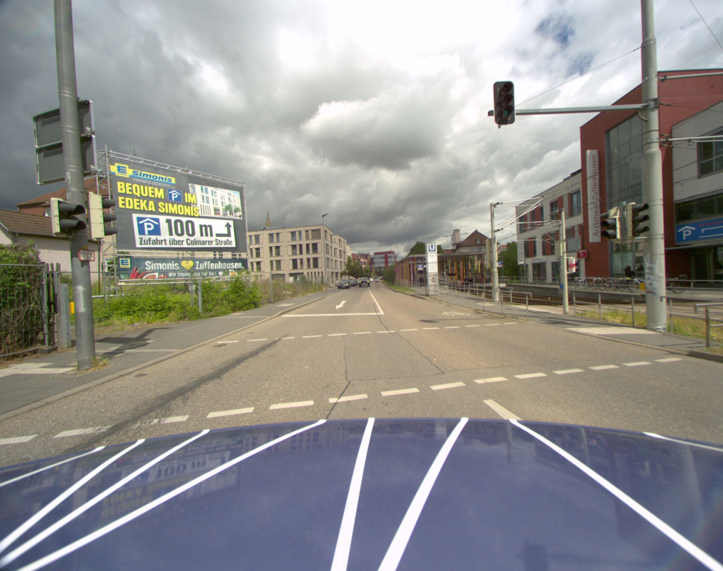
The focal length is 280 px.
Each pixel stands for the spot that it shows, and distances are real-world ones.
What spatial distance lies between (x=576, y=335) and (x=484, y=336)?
2401mm

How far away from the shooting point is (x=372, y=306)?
53.6 ft

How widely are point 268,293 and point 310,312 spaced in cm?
650

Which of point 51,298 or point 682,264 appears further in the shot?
point 682,264

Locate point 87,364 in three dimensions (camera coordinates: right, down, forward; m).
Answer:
(-4.80, 1.39, 5.07)

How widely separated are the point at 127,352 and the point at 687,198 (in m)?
32.8

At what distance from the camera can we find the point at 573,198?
100 ft

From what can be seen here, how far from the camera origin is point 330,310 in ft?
48.7

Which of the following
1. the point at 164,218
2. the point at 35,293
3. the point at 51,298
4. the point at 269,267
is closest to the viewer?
the point at 35,293

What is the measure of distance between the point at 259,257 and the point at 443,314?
6425cm

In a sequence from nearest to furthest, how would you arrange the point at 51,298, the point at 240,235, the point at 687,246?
the point at 51,298
the point at 240,235
the point at 687,246

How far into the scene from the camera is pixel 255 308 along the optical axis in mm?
15088

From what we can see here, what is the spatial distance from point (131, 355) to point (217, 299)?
6369 mm

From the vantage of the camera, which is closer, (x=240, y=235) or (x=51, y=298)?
(x=51, y=298)

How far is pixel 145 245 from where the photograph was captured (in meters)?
13.4

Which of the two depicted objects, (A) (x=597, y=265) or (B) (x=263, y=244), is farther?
(B) (x=263, y=244)

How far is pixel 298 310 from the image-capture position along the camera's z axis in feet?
49.5

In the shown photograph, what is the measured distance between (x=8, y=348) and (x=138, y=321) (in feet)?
18.3

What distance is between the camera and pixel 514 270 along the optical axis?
2424 inches

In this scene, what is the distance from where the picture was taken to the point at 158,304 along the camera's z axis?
39.7 feet

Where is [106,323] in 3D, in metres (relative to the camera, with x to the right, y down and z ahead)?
(-9.59, 1.44, 10.81)

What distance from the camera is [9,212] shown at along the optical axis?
61.9ft

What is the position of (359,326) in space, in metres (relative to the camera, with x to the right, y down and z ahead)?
(-0.05, 1.42, 9.79)
